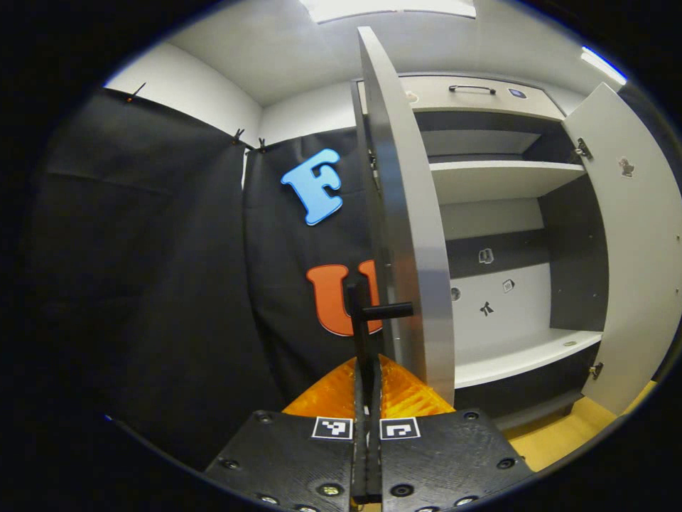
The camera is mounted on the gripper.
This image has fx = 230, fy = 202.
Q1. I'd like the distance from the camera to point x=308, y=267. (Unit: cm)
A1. The camera is 81.1 centimeters from point x=308, y=267.

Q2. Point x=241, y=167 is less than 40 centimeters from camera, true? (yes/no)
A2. No.

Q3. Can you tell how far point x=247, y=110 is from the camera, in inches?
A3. Depth: 57.3 inches.

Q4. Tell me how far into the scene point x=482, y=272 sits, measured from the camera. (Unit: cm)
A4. Roughly 51.4 centimeters.

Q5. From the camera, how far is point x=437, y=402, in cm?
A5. Estimated at 7.6 centimeters.

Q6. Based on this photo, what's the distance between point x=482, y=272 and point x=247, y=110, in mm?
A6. Best guess: 2126 millimeters.

